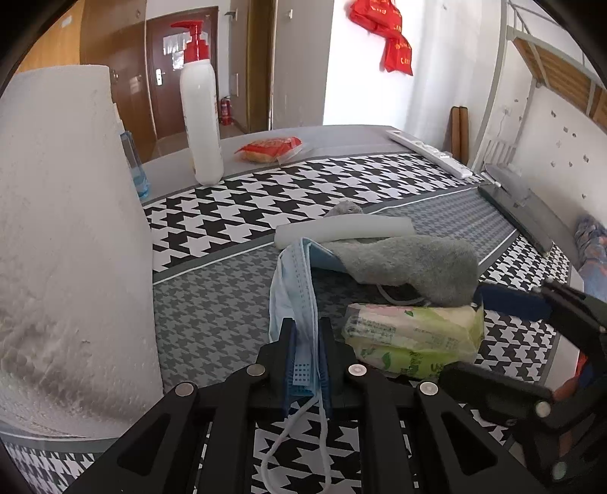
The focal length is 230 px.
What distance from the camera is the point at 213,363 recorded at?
12.0 centimetres

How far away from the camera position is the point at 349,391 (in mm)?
71

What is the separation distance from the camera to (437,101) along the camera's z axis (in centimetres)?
134.6

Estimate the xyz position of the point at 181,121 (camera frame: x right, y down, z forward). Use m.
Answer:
(-1.855, -2.145, 2.662)

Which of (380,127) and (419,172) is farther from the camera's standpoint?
(380,127)

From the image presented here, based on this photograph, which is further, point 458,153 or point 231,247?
point 458,153

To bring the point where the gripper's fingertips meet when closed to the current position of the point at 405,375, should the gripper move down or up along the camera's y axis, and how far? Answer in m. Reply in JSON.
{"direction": "down", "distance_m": 0.031}

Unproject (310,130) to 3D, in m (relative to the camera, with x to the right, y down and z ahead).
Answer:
(0.010, -0.257, 0.398)

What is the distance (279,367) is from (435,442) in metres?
0.062

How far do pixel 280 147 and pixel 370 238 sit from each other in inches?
7.35

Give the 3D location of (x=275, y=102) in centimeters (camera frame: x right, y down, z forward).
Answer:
(-24.7, -133.5, 158.6)

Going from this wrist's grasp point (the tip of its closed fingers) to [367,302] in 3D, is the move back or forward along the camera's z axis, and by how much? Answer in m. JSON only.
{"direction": "forward", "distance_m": 0.023}

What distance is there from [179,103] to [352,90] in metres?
2.852

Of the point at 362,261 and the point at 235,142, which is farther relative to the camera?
the point at 235,142

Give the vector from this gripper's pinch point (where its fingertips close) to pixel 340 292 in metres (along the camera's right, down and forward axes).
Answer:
(0.024, -0.016, 0.028)

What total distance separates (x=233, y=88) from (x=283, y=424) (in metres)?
3.542

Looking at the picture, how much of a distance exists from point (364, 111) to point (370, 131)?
105.6cm

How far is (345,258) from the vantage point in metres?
0.123

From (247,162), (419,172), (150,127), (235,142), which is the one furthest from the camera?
(150,127)

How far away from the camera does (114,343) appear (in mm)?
74

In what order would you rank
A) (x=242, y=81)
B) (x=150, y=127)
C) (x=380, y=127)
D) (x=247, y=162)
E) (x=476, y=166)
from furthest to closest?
(x=150, y=127)
(x=242, y=81)
(x=476, y=166)
(x=380, y=127)
(x=247, y=162)

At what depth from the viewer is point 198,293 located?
15.1cm

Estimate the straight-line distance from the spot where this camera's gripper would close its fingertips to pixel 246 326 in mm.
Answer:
37

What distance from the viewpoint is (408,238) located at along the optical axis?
123mm

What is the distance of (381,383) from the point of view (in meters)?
0.069

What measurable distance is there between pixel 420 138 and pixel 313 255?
6.696 ft

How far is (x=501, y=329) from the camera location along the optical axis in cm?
13.8
